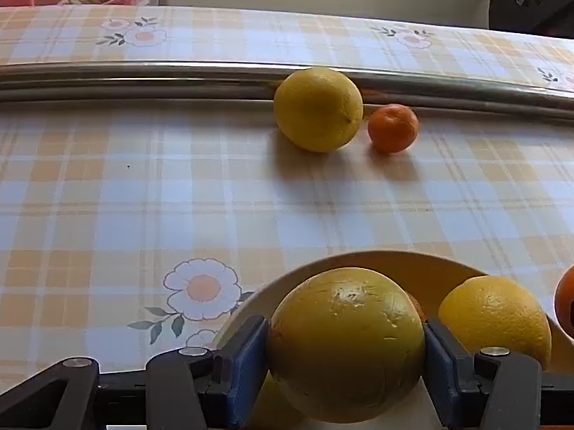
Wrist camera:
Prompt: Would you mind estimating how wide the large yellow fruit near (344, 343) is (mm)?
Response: 41 millimeters.

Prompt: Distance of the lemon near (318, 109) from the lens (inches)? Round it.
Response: 13 inches.

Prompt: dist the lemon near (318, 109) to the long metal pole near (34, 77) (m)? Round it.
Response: 0.21 meters.

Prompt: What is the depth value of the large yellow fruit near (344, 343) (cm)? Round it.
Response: 13 centimeters.

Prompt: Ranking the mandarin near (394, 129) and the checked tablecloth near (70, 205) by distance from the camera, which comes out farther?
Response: The mandarin.

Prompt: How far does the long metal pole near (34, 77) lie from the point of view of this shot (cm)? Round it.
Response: 32 centimeters.

